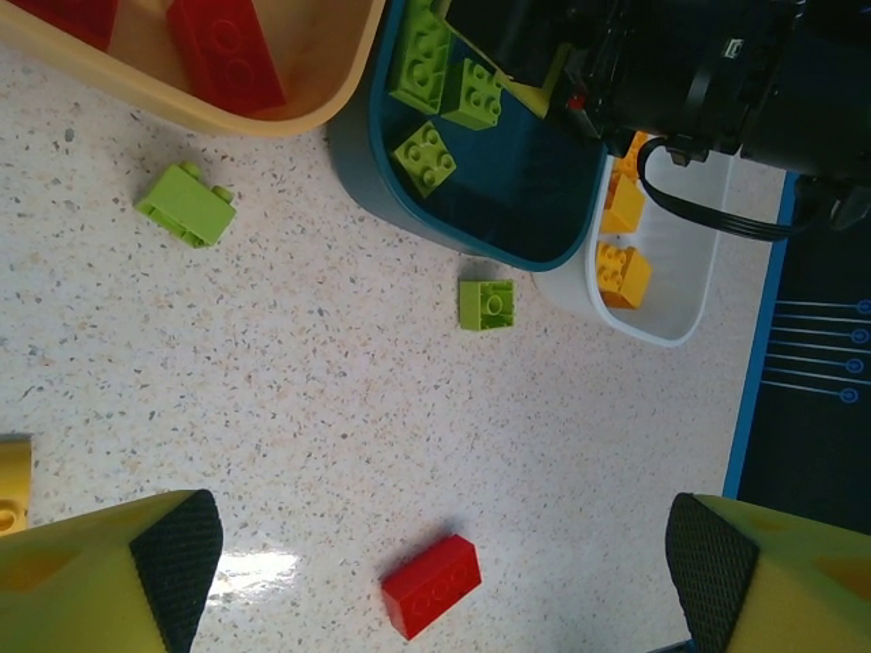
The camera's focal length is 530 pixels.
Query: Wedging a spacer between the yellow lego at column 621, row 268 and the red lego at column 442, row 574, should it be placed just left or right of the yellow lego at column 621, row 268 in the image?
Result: Left.
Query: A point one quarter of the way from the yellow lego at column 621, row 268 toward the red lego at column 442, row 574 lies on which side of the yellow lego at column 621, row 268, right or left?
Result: Left.
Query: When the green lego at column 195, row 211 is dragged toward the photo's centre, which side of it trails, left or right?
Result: Left.
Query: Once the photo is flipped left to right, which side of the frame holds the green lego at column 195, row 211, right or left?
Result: Right.
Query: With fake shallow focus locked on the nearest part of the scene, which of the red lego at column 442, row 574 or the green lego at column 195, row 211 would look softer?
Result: The red lego.
